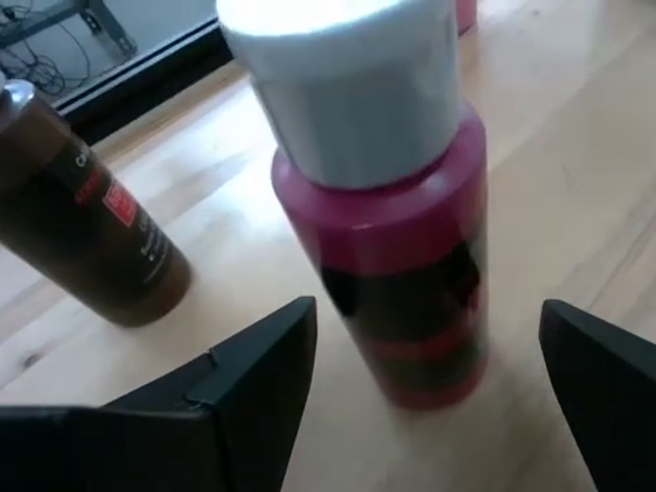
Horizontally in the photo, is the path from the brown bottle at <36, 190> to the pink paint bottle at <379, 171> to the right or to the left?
right
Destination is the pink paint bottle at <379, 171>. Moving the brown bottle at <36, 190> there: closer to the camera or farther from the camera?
closer
